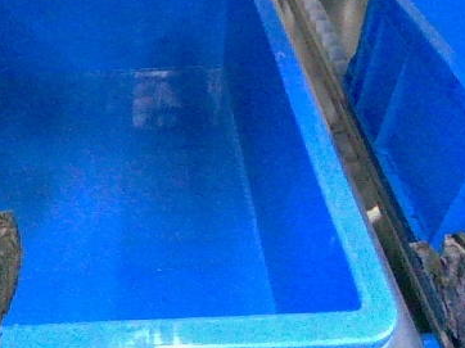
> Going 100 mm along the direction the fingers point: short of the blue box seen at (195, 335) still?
no
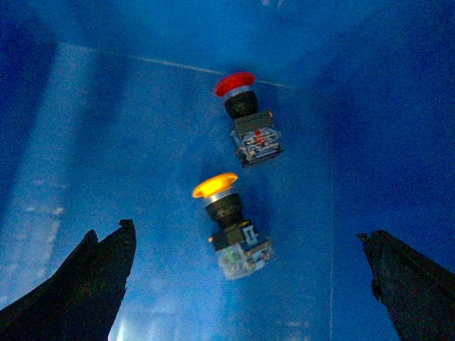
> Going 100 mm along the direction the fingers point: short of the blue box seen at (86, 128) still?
yes
